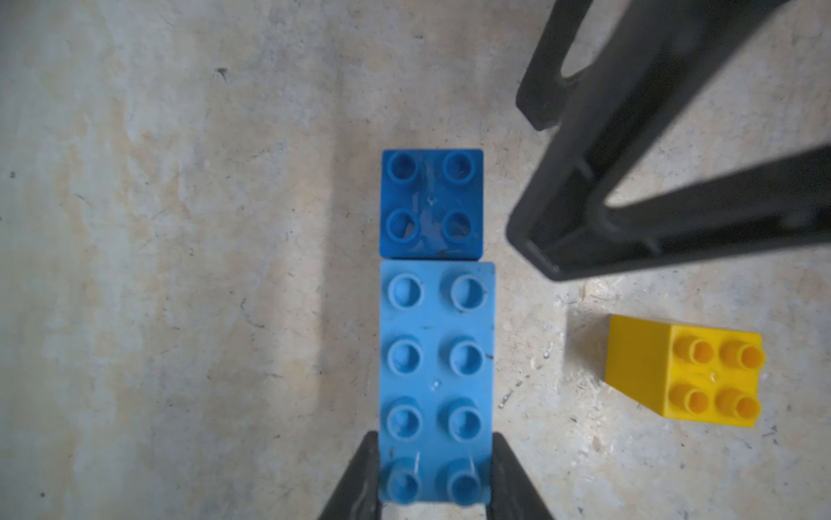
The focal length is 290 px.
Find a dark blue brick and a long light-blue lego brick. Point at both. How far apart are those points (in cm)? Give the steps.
Dark blue brick: pixel (431, 204), depth ≈ 7.6 cm
Long light-blue lego brick: pixel (437, 383), depth ≈ 7.3 cm
Offset across the image ≈ 4.3 cm
Depth offset = 7.6 − 7.3 = 0.3 cm
Total distance = √(offset across the image² + depth offset²) = √(4.3² + 0.3²) = 4.3 cm
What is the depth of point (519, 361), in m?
0.137
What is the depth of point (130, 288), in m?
0.146
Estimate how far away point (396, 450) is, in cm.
7.4
